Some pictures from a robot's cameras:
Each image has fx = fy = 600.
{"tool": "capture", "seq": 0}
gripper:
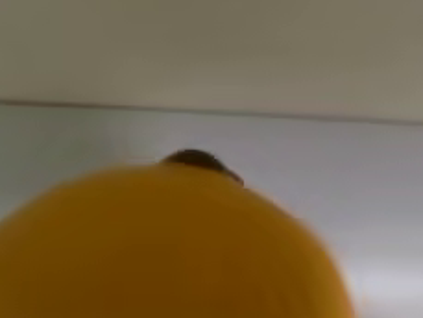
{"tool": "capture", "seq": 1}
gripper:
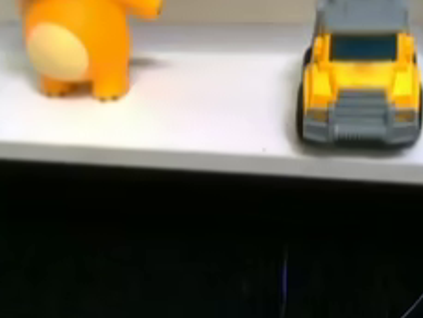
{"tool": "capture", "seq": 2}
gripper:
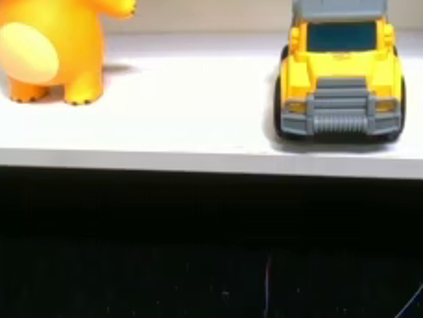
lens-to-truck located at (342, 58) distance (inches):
10.9
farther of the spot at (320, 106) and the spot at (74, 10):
spot at (74, 10)
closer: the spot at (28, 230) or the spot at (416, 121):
spot at (416, 121)
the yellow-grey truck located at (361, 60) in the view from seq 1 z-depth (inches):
11.4
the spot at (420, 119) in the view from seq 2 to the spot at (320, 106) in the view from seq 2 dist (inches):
3.0
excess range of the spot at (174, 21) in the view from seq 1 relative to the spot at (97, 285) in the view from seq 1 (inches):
5.2
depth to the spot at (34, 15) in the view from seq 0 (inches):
8.2
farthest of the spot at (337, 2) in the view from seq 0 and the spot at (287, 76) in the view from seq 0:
spot at (287, 76) in the view from seq 0
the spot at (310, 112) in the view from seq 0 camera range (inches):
9.0
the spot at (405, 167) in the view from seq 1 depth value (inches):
11.8
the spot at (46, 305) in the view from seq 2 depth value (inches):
13.8
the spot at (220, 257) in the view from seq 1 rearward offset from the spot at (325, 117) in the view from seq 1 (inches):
3.7
